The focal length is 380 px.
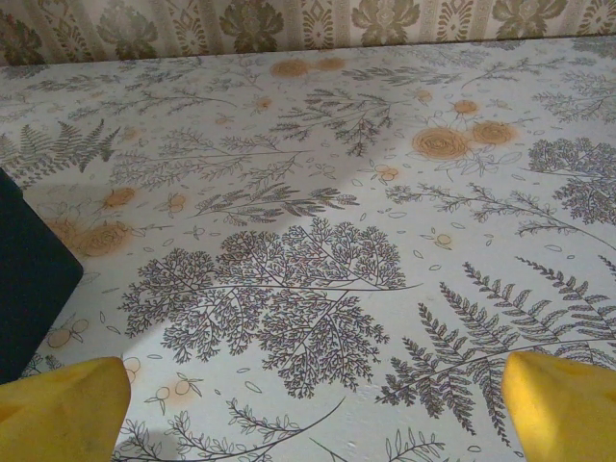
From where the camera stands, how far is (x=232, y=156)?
288 mm

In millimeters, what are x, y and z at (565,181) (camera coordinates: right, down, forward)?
(166, -32, 242)

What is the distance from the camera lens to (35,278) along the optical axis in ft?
0.615

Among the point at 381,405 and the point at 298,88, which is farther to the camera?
the point at 298,88

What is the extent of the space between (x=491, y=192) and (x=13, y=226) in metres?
0.265

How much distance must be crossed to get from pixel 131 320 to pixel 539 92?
352mm

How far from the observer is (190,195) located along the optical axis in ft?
0.858

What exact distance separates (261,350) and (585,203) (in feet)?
0.695

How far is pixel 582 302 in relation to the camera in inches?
7.30

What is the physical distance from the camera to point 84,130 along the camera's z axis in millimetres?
330

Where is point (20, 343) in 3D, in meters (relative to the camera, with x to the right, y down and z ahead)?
(-0.142, 0.055, 0.182)

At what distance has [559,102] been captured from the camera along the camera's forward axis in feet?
0.991

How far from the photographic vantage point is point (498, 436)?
150mm

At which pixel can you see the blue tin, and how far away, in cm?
(21,279), 18.0 cm

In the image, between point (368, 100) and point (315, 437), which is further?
point (368, 100)

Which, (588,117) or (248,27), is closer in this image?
(588,117)

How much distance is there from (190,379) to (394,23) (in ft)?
1.276

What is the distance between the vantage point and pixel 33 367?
18.5 centimetres
